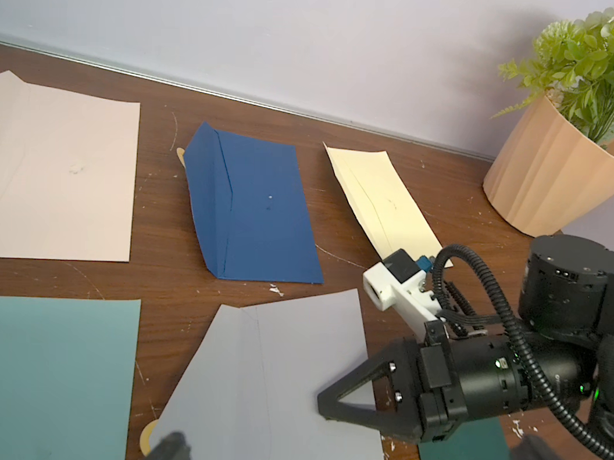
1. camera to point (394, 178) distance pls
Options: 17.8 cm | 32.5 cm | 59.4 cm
59.4 cm
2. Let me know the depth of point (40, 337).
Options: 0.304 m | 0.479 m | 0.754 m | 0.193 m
0.304 m
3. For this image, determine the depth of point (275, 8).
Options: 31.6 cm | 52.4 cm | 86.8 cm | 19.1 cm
52.4 cm
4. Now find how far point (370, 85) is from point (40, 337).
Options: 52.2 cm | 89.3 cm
52.2 cm
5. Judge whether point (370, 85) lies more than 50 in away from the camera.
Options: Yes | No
No
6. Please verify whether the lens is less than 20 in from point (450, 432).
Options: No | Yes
Yes
